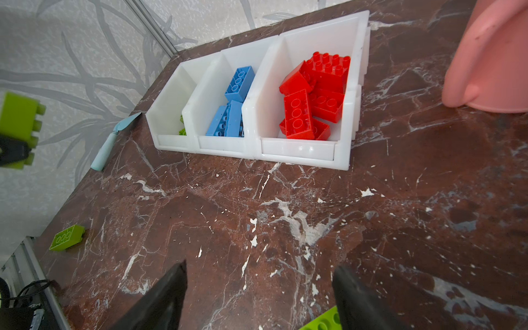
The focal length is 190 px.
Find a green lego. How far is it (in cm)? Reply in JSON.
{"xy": [68, 237], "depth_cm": 38.4}
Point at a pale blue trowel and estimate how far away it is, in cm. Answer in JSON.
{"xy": [98, 164], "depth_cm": 49.7}
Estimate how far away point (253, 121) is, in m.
0.238
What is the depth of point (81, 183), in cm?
52.7
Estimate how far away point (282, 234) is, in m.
0.224
